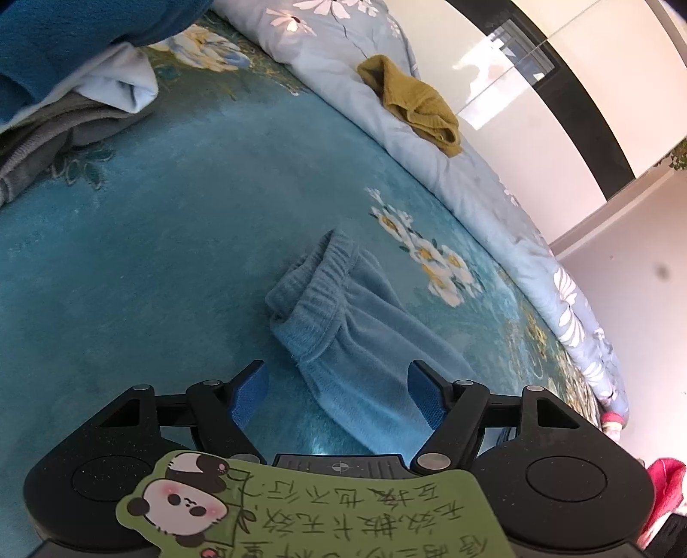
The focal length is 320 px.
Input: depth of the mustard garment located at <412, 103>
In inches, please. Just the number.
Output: 19.6
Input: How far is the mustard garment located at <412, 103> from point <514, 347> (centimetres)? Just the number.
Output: 45.4
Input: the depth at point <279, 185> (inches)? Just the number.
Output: 11.1
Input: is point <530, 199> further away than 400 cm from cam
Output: no
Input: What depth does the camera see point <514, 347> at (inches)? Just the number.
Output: 17.6
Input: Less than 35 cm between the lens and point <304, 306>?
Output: yes
